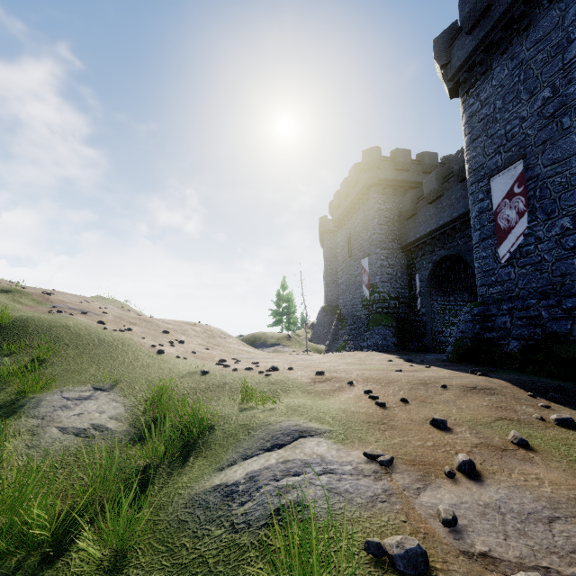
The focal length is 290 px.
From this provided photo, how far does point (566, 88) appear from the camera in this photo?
987 centimetres

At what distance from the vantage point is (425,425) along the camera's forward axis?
16.7ft

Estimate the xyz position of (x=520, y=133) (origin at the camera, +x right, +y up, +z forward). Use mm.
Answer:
(9284, 6159, 11492)

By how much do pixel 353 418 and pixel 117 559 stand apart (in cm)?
381

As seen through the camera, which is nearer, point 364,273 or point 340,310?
point 364,273

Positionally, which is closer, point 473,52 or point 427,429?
point 427,429

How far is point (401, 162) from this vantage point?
24672 millimetres

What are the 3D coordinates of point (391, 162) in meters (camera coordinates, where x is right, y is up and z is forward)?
(9.05, 10.93, 25.06)

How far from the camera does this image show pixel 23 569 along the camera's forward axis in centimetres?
317

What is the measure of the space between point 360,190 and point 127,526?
27390 mm

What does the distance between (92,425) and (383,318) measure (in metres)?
20.3

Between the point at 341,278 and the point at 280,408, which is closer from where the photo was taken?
the point at 280,408

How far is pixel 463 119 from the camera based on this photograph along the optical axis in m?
14.7

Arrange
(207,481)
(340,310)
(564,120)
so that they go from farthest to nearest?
(340,310) > (564,120) > (207,481)

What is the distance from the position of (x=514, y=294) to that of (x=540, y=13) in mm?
10634

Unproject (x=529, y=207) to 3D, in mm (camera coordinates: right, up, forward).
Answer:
(9243, 3081, 11016)

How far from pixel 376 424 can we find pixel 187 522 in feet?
10.6

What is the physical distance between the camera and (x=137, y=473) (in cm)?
473

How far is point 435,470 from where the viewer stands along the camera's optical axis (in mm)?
3762

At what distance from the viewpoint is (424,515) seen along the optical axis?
2980 mm

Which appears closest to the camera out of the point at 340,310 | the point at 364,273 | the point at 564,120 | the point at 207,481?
the point at 207,481

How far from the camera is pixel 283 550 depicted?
227 cm

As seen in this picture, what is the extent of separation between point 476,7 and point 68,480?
21220mm
